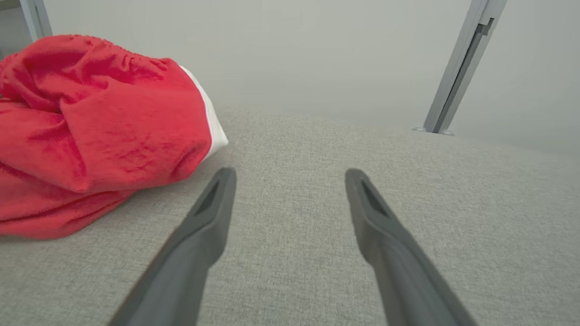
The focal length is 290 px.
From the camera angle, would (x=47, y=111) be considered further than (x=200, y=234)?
Yes

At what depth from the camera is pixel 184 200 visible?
24.2 centimetres

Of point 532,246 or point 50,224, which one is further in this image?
point 532,246

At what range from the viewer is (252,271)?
0.194m

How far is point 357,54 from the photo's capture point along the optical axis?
0.633 metres

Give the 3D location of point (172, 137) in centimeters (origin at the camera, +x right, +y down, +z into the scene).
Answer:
(-8.7, -1.8, 21.4)

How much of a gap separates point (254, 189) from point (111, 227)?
0.371ft

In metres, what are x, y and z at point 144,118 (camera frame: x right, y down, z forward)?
(-0.103, -0.032, 0.206)

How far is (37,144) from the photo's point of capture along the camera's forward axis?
0.183 m

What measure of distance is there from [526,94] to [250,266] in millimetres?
742

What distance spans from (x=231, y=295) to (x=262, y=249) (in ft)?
0.127

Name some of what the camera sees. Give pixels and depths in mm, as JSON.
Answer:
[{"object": "garment", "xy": [65, 130], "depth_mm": 196}]

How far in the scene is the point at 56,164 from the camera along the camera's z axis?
7.34 inches

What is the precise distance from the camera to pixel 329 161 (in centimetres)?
30.9

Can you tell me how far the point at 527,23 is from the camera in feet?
1.791

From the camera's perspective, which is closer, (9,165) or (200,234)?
(200,234)

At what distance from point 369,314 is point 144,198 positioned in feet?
0.633

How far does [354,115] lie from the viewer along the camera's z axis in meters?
0.711
